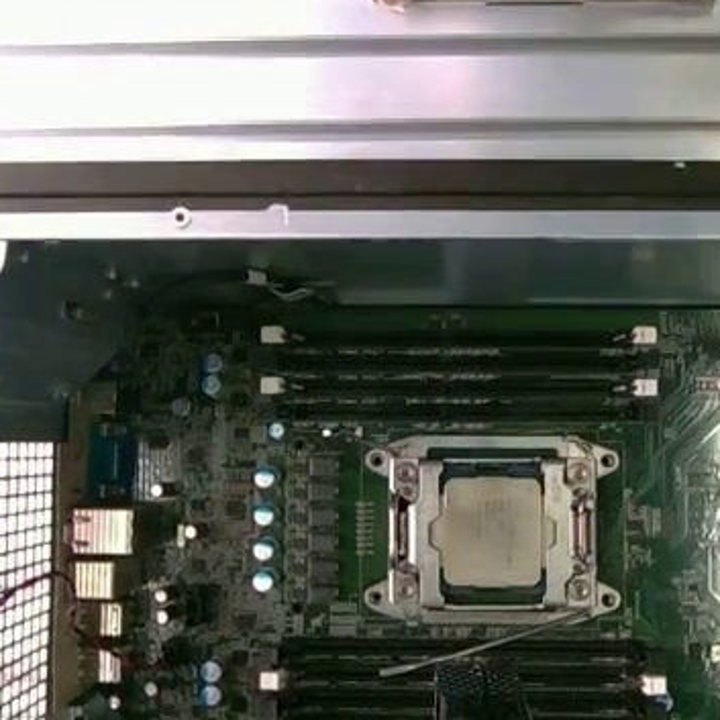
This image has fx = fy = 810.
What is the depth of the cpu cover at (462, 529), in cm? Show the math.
Physical size ≈ 8.2 cm
Opposite edges: (388, 529), (594, 529)
Apparent size = 594 - 388 = 206 px
Depth = focal length * physical size / apparent size = 810 * 8.2 / 206 = 32.2 cm
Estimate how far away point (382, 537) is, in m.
0.330
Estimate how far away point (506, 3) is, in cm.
36.6
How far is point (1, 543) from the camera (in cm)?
26.1
